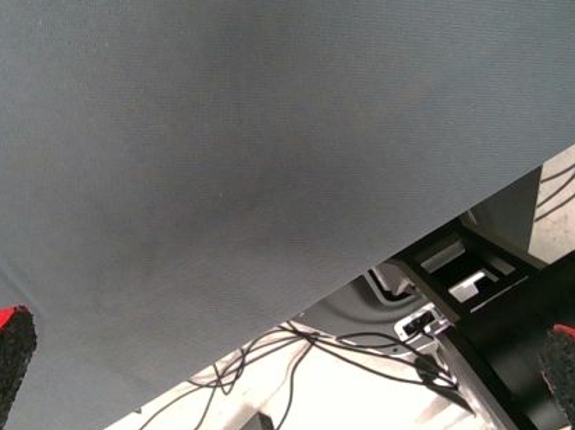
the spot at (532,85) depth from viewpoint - 22.7 cm
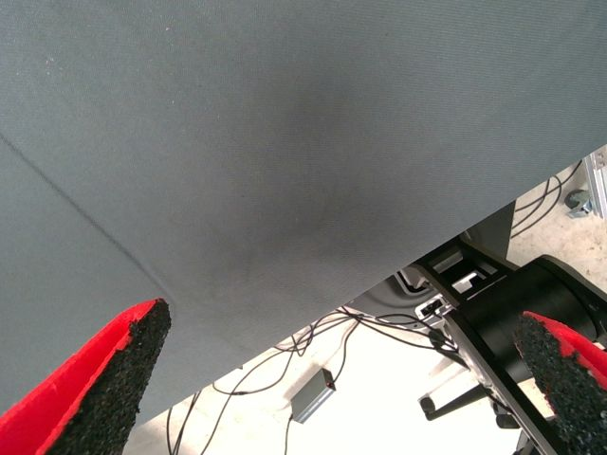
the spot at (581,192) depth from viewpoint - 133.1 cm
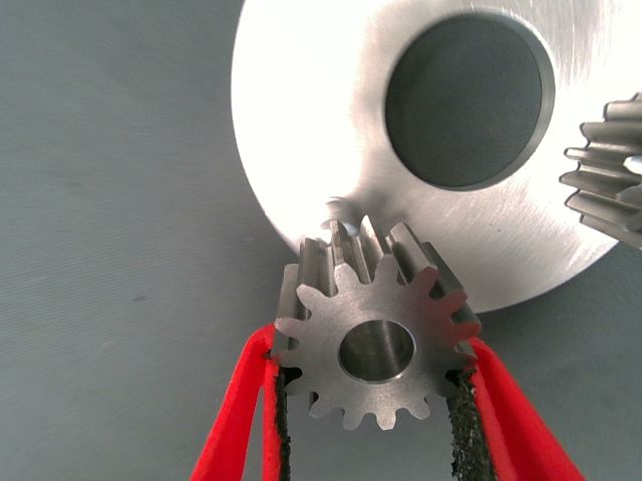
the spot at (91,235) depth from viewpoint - 13.6 cm
